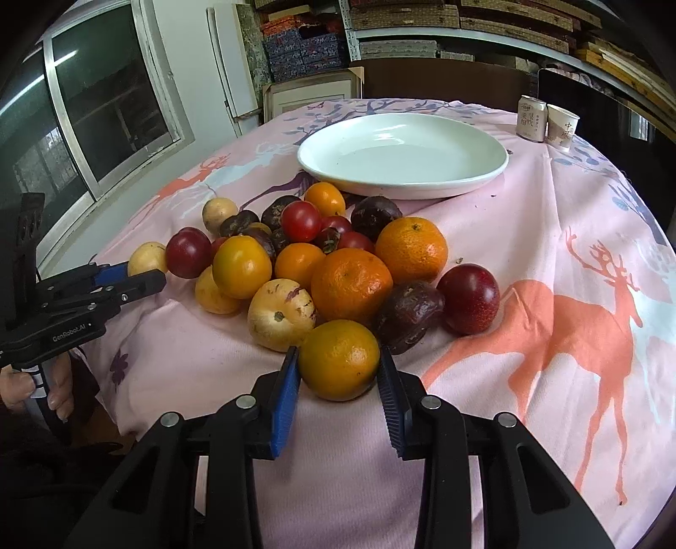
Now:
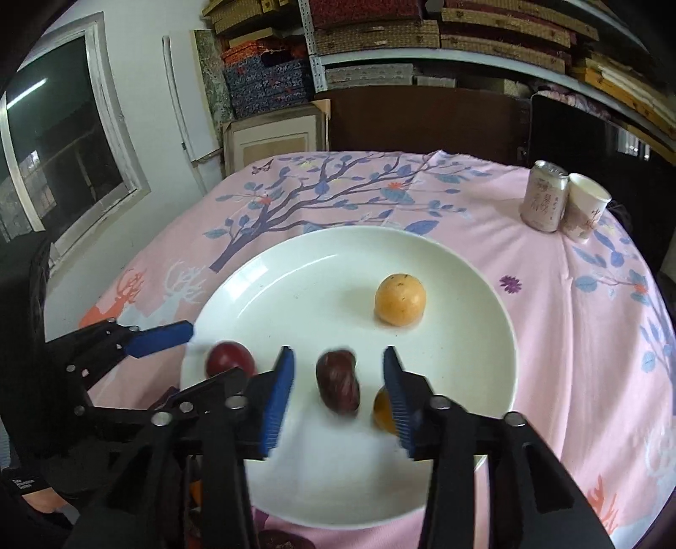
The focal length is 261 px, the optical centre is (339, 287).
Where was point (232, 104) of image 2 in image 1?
[271, 70]
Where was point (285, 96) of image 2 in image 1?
[322, 64]
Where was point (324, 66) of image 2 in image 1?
[358, 40]
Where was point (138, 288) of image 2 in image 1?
[225, 161]
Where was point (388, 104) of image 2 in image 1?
[415, 73]
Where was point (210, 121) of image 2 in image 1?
[250, 84]
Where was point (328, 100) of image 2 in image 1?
[362, 68]
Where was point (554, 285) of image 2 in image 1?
[537, 157]
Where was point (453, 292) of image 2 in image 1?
[466, 138]
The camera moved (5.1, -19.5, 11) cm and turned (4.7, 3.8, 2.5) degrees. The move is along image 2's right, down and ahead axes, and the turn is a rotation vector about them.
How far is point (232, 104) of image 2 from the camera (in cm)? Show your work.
Match in image 1: (271, 70)
Lens distortion: too large to triangulate
Estimated depth ≈ 118.0 cm
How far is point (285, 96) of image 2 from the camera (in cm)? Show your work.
Match in image 1: (322, 64)
Lens distortion: too large to triangulate
Estimated depth ≈ 107.1 cm
